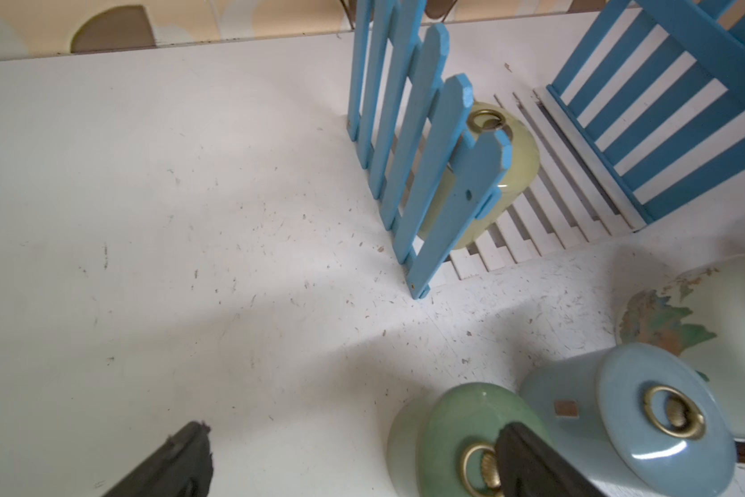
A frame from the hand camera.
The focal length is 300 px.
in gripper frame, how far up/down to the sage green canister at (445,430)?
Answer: down by 0.050 m
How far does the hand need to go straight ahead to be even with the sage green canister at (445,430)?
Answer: 0.039 m
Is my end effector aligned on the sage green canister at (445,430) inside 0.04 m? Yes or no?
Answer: no
